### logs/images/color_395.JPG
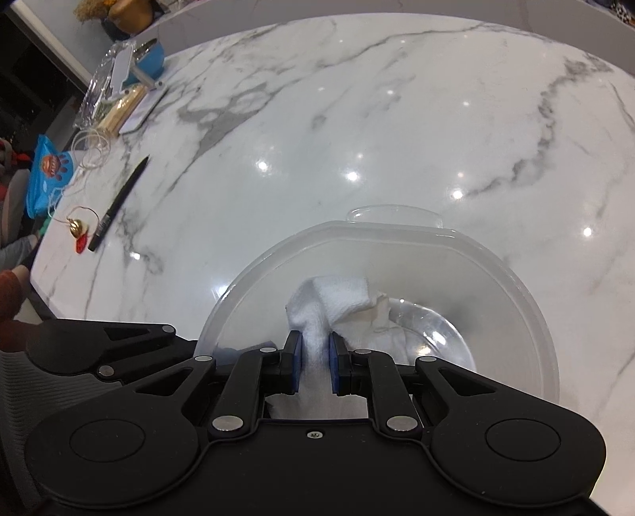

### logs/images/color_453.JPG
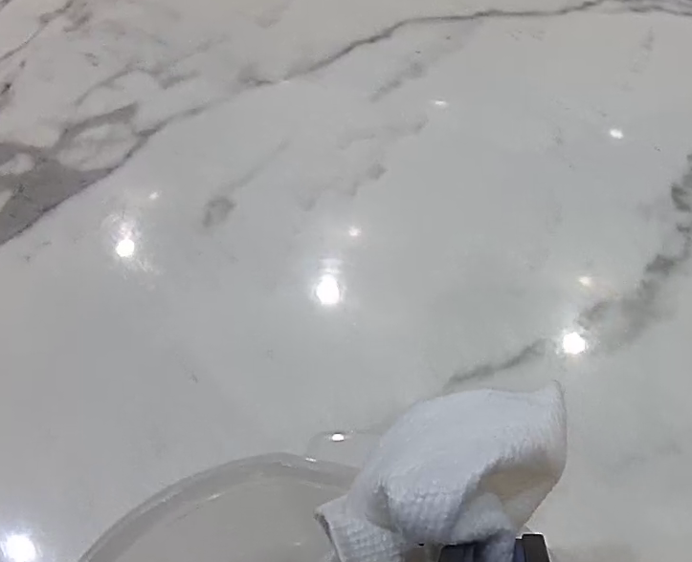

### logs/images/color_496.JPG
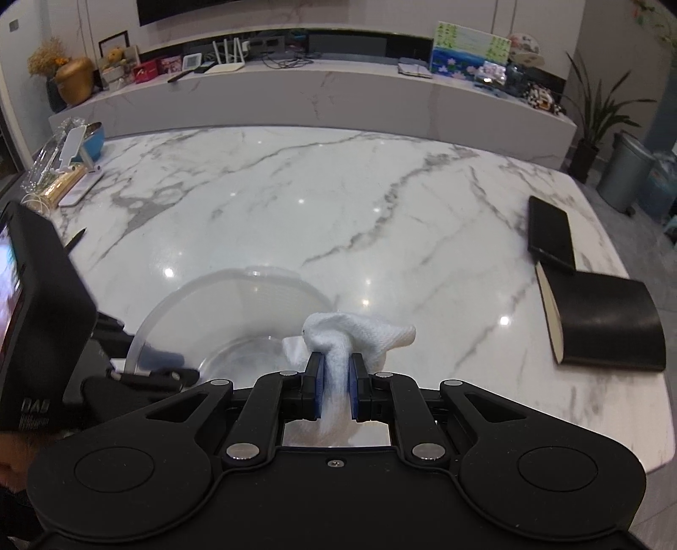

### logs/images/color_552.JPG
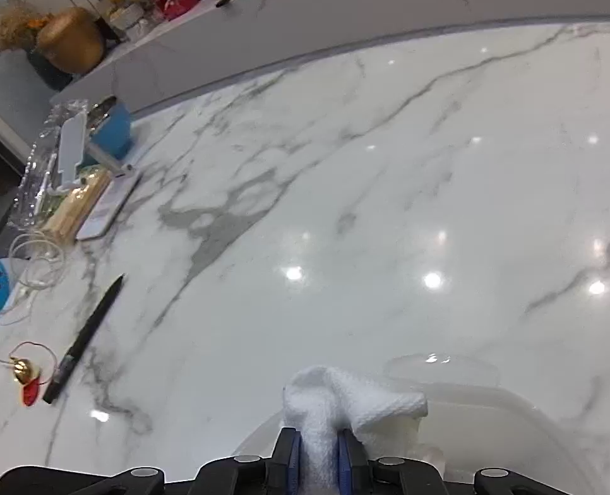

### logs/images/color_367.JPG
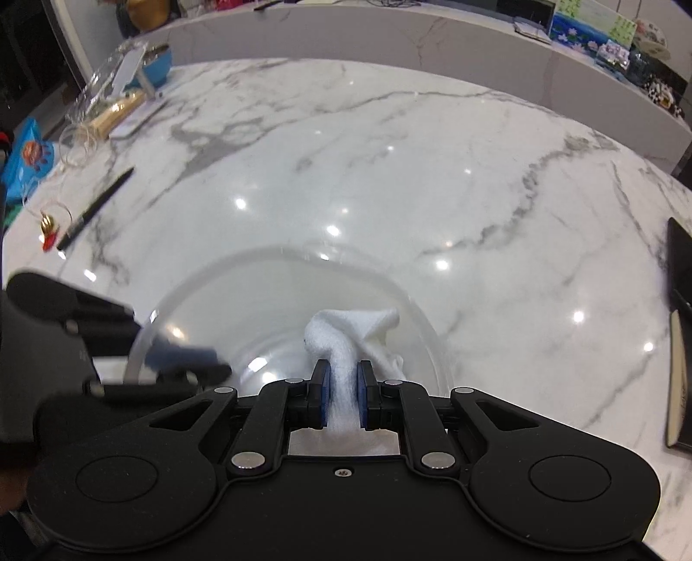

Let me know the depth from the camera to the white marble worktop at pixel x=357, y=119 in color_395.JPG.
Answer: 0.239 metres.
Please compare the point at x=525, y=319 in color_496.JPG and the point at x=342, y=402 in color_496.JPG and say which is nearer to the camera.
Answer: The point at x=342, y=402 in color_496.JPG is closer to the camera.
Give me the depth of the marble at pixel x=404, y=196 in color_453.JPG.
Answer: Looks like 0.331 metres.
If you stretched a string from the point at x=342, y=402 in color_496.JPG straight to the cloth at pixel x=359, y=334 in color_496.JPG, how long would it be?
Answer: Somewhere around 0.030 metres.
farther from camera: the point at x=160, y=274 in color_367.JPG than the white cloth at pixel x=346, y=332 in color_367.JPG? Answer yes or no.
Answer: yes
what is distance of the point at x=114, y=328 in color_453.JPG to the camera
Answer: Around 0.308 metres.
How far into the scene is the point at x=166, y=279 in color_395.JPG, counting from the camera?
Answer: The camera is 0.240 metres from the point at x=166, y=279 in color_395.JPG.
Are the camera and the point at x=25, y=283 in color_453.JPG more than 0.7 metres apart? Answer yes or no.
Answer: no
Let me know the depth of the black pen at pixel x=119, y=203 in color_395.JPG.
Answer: Its depth is about 0.302 metres.
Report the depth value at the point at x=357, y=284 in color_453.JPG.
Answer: Approximately 0.304 metres.
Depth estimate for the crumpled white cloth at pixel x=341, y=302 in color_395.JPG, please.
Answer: I'd estimate 0.134 metres.
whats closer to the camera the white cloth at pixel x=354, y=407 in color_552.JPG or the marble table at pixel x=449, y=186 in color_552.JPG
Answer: The white cloth is closer.
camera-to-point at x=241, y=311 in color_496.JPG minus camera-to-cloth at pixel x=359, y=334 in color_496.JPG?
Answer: Looks like 0.115 metres.
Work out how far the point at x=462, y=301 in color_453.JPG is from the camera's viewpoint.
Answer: Approximately 0.292 metres.
